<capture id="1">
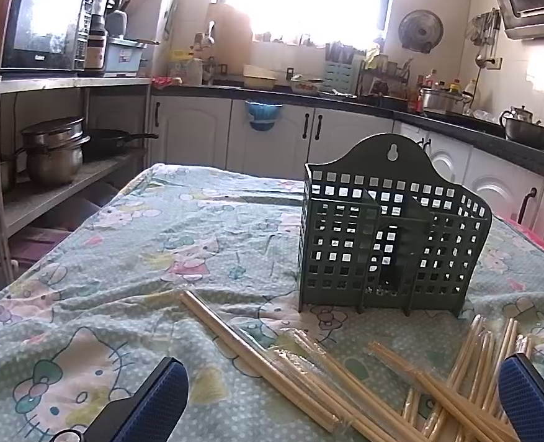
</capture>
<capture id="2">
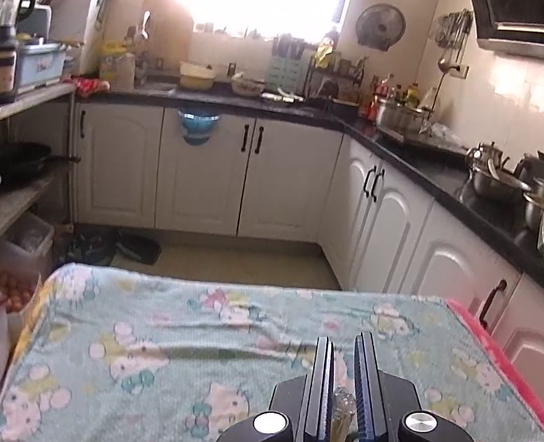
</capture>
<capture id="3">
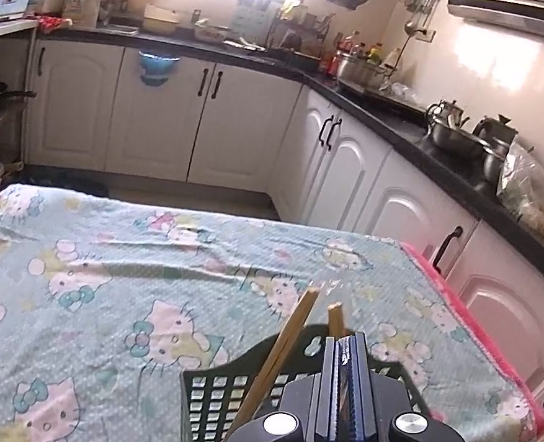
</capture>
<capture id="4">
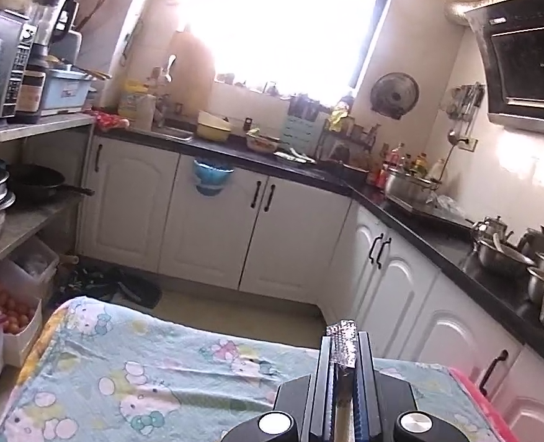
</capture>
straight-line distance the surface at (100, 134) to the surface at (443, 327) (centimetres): 155
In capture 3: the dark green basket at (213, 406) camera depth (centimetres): 24
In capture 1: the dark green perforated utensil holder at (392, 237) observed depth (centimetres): 35
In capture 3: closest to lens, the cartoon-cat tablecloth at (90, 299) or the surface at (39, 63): cartoon-cat tablecloth at (90, 299)
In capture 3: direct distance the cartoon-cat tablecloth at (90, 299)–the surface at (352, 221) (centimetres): 89
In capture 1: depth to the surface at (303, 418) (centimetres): 22
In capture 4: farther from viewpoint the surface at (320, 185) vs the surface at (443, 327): surface at (320, 185)
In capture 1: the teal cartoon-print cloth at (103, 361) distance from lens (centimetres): 24
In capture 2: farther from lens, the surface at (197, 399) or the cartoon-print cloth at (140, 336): cartoon-print cloth at (140, 336)
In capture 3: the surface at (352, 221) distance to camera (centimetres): 117
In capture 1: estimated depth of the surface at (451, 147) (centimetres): 123
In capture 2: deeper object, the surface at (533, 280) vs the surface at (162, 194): surface at (162, 194)
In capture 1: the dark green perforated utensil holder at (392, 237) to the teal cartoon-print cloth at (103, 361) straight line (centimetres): 27
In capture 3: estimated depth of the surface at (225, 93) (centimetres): 164
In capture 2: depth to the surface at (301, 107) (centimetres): 185
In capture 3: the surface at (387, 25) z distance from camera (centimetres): 208
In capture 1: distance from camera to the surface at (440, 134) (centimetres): 133
